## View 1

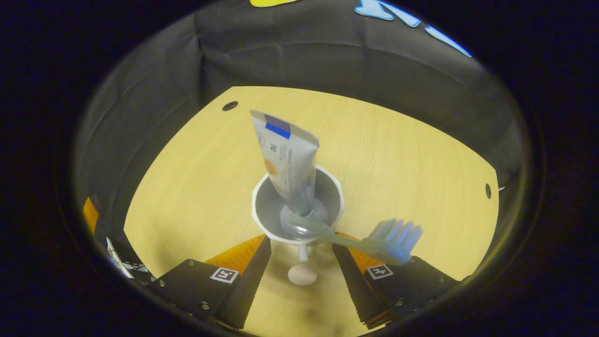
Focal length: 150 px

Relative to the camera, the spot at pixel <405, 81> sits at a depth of 26.1 cm.
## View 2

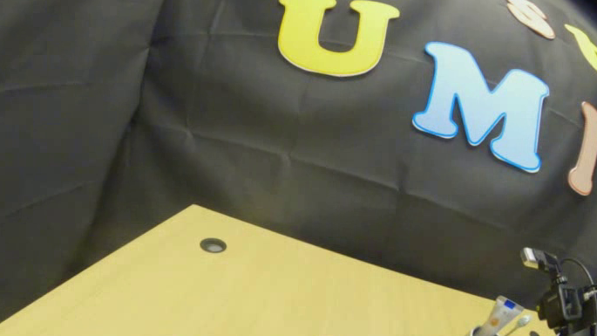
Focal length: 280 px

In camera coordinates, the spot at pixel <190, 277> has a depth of 46.0 cm.
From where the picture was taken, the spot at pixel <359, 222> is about 76.7 cm away.
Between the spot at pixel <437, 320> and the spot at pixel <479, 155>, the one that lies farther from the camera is the spot at pixel <479, 155>.
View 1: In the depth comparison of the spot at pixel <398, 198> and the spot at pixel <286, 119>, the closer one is the spot at pixel <398, 198>.
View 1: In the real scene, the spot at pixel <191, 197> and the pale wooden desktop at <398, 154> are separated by 42.4 cm, point to point.
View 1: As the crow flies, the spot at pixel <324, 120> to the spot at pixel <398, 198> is 24.0 cm.
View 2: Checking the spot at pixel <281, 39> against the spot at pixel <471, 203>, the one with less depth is the spot at pixel <471, 203>.
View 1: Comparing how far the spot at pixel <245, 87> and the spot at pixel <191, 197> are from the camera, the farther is the spot at pixel <245, 87>.
